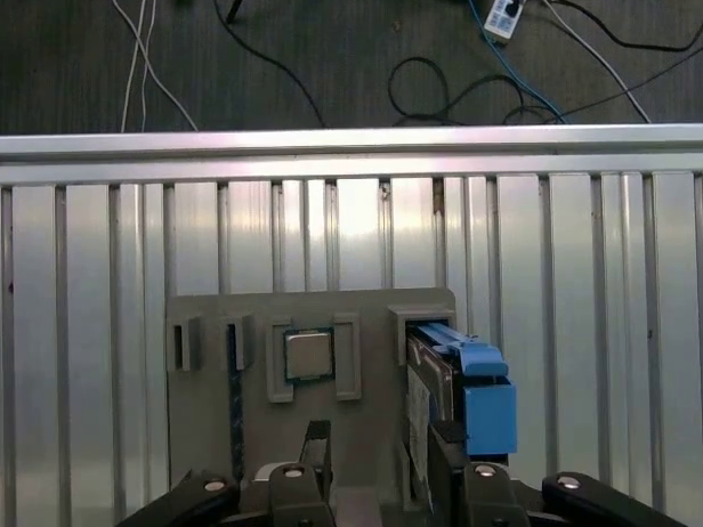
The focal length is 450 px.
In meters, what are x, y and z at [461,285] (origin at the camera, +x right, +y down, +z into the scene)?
(0.082, 0.017, 0.335)

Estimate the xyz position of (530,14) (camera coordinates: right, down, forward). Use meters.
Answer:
(0.477, -0.666, 1.201)

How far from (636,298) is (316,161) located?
0.260 m

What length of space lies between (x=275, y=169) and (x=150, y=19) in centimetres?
113.5

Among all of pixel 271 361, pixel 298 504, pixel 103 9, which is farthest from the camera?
pixel 103 9

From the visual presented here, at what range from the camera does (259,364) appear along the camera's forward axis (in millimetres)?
322

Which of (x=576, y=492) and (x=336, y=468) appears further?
(x=336, y=468)

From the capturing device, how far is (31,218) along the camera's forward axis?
332 mm

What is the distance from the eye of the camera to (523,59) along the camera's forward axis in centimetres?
120.0

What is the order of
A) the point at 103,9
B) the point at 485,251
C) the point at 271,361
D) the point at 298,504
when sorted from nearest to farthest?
the point at 298,504 → the point at 271,361 → the point at 485,251 → the point at 103,9

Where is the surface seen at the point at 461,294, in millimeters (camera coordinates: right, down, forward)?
(81, 23, 335)

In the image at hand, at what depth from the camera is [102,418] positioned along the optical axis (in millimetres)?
329

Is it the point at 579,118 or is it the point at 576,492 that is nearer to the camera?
the point at 576,492

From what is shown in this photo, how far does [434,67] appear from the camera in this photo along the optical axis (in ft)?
3.921

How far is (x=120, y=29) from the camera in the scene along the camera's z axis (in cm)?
119.0

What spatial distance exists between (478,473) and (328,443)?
4.7 centimetres

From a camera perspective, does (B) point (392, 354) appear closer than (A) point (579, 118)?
Yes

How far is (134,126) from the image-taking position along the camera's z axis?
46.62 inches

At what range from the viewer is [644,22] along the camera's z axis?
1.215m

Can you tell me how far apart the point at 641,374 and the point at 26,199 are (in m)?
0.477

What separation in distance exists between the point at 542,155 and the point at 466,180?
0.061 metres

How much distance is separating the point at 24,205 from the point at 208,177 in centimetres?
13.8

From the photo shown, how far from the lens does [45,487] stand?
327 mm
